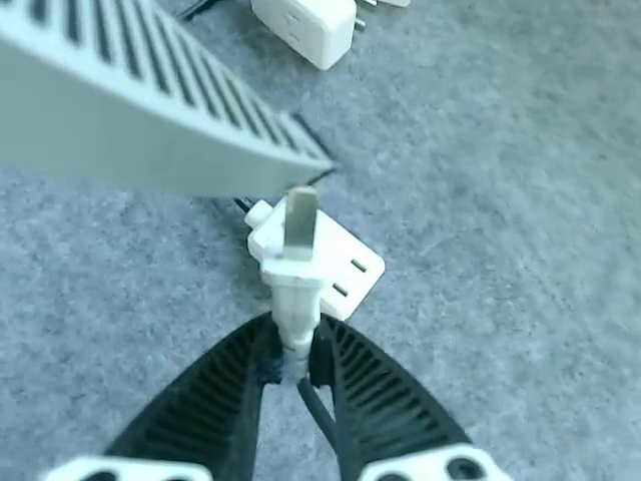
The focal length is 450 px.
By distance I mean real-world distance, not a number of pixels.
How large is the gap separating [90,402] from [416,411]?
0.426 ft

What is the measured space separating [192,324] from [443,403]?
0.104m

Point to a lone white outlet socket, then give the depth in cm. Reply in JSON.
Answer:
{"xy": [346, 269], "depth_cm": 17.1}

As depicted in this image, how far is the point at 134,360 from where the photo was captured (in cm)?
17.0

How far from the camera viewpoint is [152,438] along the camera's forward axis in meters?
0.081

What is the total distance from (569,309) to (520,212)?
0.047 metres

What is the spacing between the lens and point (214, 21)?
21.0cm

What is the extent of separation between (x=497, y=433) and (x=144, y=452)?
148 mm

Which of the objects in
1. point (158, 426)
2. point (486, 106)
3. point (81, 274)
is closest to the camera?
point (158, 426)

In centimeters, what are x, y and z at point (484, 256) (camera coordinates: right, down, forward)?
(6.7, 0.7, 19.9)

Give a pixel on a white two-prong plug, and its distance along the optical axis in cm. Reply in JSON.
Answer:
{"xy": [288, 269], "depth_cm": 9.8}

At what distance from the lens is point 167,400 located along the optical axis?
0.090m

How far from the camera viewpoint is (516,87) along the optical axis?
223 millimetres

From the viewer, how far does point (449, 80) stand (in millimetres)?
219

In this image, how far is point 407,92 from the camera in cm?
21.4

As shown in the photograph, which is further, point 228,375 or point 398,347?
point 398,347

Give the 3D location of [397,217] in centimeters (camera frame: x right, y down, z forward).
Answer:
(2.9, -1.0, 19.8)

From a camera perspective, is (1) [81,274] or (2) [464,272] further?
(2) [464,272]

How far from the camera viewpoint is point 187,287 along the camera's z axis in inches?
7.06
